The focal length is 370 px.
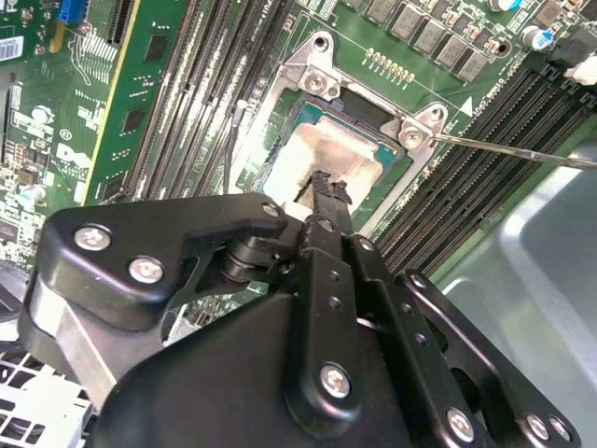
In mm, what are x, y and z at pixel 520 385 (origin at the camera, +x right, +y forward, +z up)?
(55, 91, -41)

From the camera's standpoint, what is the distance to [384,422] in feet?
0.221

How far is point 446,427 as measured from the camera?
0.063 metres

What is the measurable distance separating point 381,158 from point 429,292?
2.64 inches

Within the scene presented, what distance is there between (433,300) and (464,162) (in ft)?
0.264

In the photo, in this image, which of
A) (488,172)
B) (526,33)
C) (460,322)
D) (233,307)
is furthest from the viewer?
(233,307)

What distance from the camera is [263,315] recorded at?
0.251ft

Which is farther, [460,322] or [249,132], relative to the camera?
[249,132]

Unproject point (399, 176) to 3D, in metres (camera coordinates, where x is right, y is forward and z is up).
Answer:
(0.047, 0.171, 0.021)

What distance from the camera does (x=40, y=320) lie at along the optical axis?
70 mm

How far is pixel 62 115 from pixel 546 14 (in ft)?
0.646

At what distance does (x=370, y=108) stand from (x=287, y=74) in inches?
1.45

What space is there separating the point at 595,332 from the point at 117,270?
151 mm

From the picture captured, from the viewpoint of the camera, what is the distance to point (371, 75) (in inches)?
5.76

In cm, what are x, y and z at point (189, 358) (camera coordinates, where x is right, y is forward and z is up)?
(-1.7, 6.0, -2.2)

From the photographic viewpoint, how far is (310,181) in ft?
0.537

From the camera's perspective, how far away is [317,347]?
67 mm

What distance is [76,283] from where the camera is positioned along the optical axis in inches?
2.51

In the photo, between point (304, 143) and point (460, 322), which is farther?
point (304, 143)

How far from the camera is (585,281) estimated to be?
0.137 meters

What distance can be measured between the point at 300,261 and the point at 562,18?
5.18 inches

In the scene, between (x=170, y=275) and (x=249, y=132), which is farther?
(x=249, y=132)

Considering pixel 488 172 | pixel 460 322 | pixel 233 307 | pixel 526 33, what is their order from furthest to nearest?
pixel 233 307
pixel 488 172
pixel 526 33
pixel 460 322
